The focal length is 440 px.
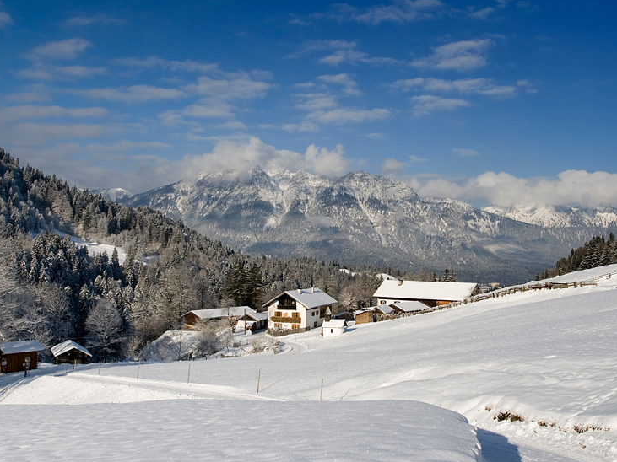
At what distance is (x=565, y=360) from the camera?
1748 centimetres

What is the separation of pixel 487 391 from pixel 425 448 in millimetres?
10438

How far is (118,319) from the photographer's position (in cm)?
7039

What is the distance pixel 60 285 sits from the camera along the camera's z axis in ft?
242

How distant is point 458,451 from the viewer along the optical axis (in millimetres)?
6378

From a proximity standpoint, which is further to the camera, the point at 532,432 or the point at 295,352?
the point at 295,352

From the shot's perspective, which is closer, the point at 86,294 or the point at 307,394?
the point at 307,394

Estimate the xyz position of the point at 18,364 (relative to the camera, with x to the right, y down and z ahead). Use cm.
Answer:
(-2685, 1246, 4188)

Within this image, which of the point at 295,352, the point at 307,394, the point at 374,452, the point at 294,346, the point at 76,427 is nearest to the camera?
the point at 374,452

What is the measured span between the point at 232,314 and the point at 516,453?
7121 centimetres

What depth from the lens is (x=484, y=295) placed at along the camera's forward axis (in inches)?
2331

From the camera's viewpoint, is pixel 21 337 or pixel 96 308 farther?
pixel 96 308

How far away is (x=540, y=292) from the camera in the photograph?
152 ft

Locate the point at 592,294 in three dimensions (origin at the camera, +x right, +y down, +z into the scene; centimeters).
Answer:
(2413, 544, 3715)

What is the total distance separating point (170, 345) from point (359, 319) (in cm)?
2866

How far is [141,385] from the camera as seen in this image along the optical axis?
27412mm

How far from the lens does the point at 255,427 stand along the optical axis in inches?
353

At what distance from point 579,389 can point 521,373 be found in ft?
11.0

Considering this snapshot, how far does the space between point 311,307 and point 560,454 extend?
6615cm

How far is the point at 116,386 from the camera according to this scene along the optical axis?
2674 centimetres

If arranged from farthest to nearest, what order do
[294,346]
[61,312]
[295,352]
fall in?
1. [61,312]
2. [294,346]
3. [295,352]

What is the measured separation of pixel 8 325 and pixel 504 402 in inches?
1916

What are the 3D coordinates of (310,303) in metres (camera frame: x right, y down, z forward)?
(0.34, 12.54, 75.91)
